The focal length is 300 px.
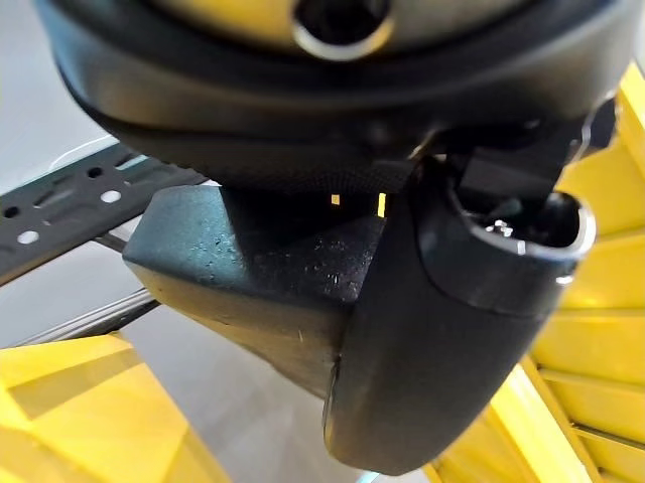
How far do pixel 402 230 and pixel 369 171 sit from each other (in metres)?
0.01

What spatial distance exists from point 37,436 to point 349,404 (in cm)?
32.8

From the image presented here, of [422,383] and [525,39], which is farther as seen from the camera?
[422,383]

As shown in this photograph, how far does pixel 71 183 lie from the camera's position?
0.22m

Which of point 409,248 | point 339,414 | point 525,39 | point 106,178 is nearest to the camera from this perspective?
point 525,39

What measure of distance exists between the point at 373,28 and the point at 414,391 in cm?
7.3

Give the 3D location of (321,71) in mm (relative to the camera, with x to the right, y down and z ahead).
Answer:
(-2, -26, 44)

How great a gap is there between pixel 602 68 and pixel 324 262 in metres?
0.06

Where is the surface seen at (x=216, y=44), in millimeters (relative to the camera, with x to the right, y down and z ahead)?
(-16, -29, 43)

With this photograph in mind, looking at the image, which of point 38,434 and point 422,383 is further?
point 38,434

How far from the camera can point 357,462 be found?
9.8cm

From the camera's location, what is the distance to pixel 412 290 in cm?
6.2

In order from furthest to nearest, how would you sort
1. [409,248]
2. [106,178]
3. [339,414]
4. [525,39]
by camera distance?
[106,178]
[339,414]
[409,248]
[525,39]

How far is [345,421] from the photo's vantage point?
0.09 meters

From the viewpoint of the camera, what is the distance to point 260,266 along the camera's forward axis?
0.08m

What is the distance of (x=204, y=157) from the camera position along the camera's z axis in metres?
0.06

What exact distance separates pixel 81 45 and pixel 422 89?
5.0 centimetres

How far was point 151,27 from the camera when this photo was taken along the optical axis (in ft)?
0.14

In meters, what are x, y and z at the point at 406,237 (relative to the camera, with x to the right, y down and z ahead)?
(0.015, -0.003, 0.062)

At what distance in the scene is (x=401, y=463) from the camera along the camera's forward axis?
0.304 feet

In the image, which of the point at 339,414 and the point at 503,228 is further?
the point at 339,414

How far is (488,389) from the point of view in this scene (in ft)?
0.23

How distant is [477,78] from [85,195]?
272 mm
